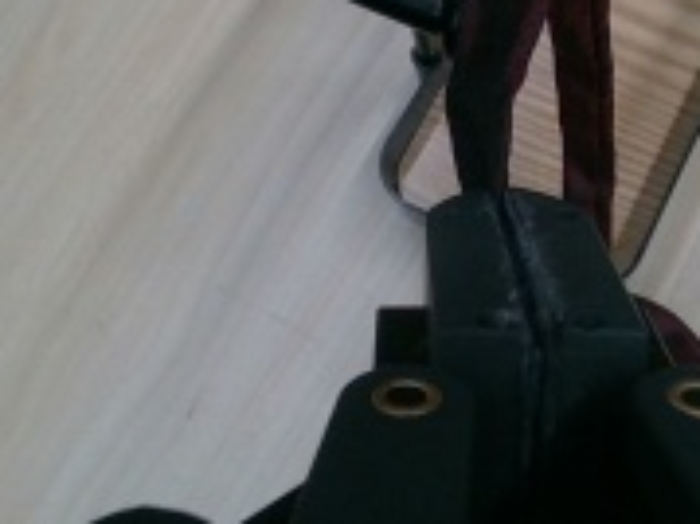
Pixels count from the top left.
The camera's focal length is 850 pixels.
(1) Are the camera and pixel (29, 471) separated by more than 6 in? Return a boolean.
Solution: True
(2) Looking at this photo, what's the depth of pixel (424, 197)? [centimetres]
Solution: It's 32.0 cm away.
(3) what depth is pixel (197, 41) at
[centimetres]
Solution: The camera is 37.0 cm from pixel (197, 41).
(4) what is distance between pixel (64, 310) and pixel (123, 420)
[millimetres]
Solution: I get 52 mm.
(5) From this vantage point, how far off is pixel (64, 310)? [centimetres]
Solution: 35.7 cm, roughly.
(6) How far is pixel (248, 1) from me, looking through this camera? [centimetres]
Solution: 36.8 cm.
